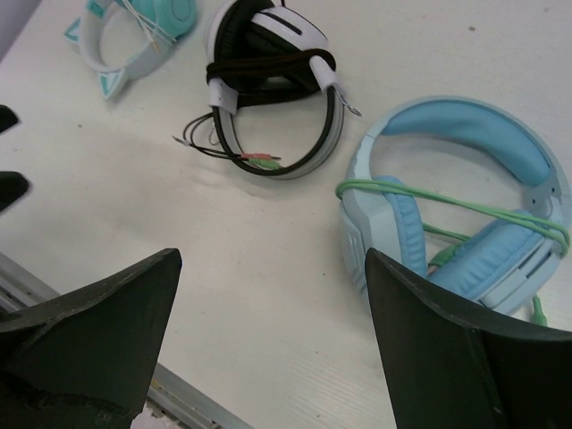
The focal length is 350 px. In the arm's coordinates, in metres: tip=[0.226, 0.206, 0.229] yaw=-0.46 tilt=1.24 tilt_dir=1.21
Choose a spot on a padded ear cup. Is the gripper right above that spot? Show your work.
Padded ear cup: pixel (406, 210)
Going straight down, the gripper lands at: (339, 306)
Gap right in the image ≈ 0.065 m
Gap up in the image ≈ 0.061 m
Image right, in the arm's axes = (cos(yaw), sin(yaw)) = (cos(-0.46), sin(-0.46)) = (0.896, -0.444)
Image up, in the arm's axes = (-sin(yaw), cos(yaw)) = (0.444, 0.896)
Move = gap right × image right + gap up × image up = 0.065 × (0.896, -0.444) + 0.061 × (0.444, 0.896) = (0.085, 0.026) m
New position = tip + move = (0.226, 0.206) + (0.085, 0.026) = (0.311, 0.232) m
Distance to move = √(0.085² + 0.026²) = 0.089 m
Lined up (within 0.02 m)? 0.089 ≥ 0.02, so no
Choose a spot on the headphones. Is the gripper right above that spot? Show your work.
Headphones: pixel (165, 20)
Going straight down, the gripper lands at: (339, 306)
Gap right in the image ≈ -0.201 m
Gap up in the image ≈ 0.363 m
Image right, in the arm's axes = (cos(yaw), sin(yaw)) = (cos(-0.46), sin(-0.46)) = (0.896, -0.444)
Image up, in the arm's axes = (-sin(yaw), cos(yaw)) = (0.444, 0.896)
Move = gap right × image right + gap up × image up = -0.201 × (0.896, -0.444) + 0.363 × (0.444, 0.896) = (-0.019, 0.414) m
New position = tip + move = (0.226, 0.206) + (-0.019, 0.414) = (0.207, 0.620) m
Distance to move = √((-0.019)² + 0.414²) = 0.414 m
Lined up (within 0.02 m)? 0.414 ≥ 0.02, so no
